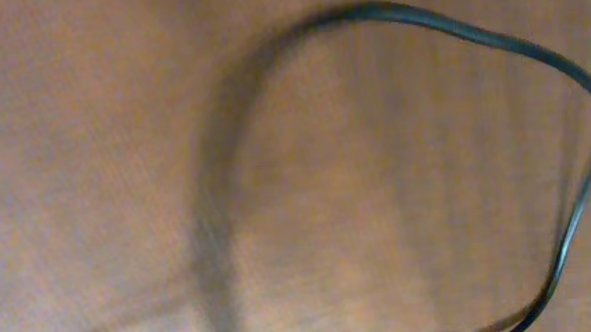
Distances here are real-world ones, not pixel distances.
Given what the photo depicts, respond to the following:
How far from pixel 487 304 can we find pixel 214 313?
102 mm

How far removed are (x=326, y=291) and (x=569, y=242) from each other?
0.098 meters

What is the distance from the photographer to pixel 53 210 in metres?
0.139

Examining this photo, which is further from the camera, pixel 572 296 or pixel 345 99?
pixel 572 296

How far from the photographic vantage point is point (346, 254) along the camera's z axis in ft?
0.503

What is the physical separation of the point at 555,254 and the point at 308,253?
0.098 meters

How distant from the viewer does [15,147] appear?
135 mm

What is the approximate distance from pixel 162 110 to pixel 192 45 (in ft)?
0.069

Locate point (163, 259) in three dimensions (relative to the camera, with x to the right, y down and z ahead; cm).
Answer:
(-4.1, 3.0, 14.6)

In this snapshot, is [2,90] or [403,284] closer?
[2,90]

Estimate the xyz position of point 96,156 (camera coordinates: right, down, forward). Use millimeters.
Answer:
(-57, -3, 138)

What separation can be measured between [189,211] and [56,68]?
0.176ft

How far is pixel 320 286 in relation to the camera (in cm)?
15.4

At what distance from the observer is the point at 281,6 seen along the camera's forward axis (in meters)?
0.137

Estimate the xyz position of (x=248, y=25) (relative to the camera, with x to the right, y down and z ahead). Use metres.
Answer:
(-0.013, -0.041, 0.137)

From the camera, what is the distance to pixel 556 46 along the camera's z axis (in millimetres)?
150

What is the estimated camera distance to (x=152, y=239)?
0.474 feet

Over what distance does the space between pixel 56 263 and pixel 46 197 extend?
0.80 inches

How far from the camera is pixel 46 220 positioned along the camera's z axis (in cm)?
14.0

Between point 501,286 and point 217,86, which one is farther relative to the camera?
point 501,286

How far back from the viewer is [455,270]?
160 mm
